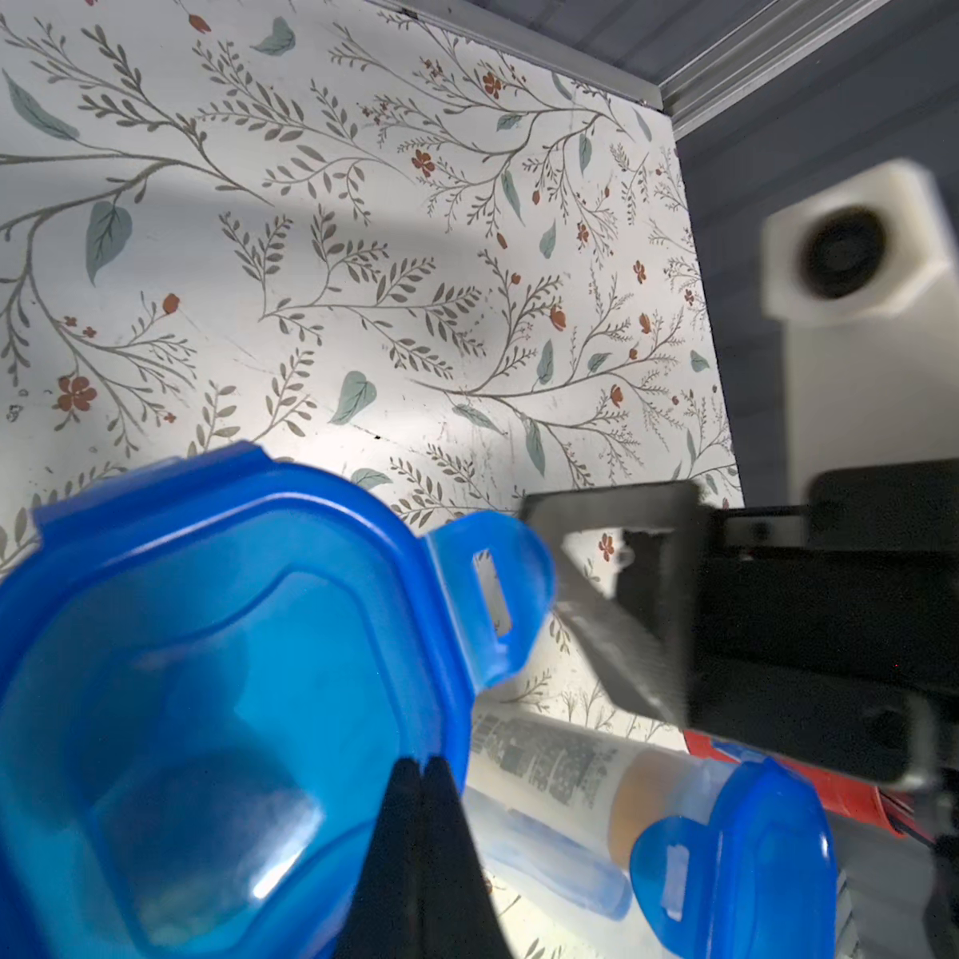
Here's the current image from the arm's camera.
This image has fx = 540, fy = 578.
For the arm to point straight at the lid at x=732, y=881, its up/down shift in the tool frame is 7.8 centimetres down.
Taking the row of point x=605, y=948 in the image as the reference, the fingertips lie above it.
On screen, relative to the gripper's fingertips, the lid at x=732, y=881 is lower.
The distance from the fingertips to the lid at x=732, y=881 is 12.4 centimetres.
